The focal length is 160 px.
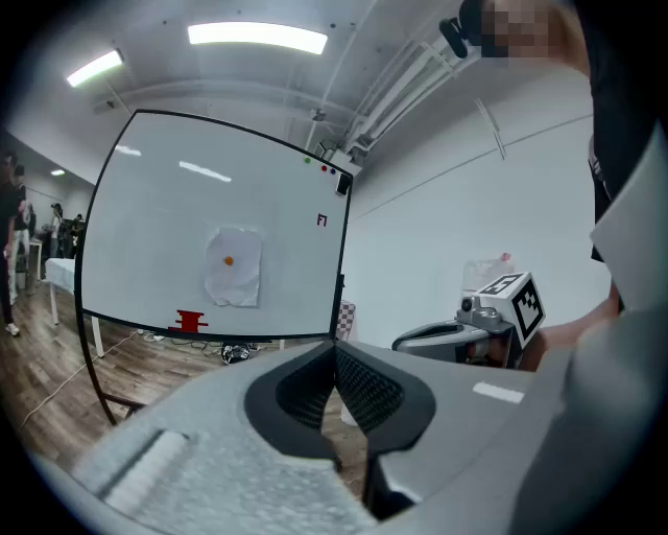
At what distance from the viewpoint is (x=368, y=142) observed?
66.93 inches

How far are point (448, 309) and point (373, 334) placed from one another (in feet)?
3.229

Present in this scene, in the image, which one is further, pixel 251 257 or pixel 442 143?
pixel 442 143

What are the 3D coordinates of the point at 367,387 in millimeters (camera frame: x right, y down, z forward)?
(17, 60, 65)

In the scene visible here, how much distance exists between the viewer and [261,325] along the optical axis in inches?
24.03

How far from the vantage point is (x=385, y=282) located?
1.750m

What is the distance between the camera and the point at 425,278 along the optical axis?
1.295 meters

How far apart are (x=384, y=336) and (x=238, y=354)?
168.2 cm

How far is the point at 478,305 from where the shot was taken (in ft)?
0.533

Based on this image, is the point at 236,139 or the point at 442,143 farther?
the point at 442,143

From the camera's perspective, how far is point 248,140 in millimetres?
543

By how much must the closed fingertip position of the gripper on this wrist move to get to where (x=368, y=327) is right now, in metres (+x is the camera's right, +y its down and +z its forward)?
(0.433, 0.724, 1.771)

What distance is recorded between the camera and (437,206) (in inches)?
48.21

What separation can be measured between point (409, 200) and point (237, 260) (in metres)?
1.691

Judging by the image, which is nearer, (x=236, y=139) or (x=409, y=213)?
(x=236, y=139)

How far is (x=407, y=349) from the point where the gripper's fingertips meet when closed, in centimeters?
8.6

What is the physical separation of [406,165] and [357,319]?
2.080 meters

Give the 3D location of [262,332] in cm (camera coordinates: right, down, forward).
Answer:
(-30.6, 28.7, 61.2)

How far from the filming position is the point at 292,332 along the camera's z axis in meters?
0.687

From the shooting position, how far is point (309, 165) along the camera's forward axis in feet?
2.324

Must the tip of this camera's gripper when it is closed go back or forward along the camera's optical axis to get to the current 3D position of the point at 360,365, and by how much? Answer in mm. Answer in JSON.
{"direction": "back", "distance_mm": 38}

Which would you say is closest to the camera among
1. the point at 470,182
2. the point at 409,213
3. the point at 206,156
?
the point at 206,156

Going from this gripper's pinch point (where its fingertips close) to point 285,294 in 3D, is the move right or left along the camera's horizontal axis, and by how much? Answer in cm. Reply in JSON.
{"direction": "left", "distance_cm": 22.0}

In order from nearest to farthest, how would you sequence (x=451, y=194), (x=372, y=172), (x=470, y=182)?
(x=470, y=182)
(x=451, y=194)
(x=372, y=172)

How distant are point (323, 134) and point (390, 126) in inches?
47.27

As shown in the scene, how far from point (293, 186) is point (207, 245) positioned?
446 millimetres

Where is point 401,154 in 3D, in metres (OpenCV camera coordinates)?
(0.859, -1.426, 1.674)
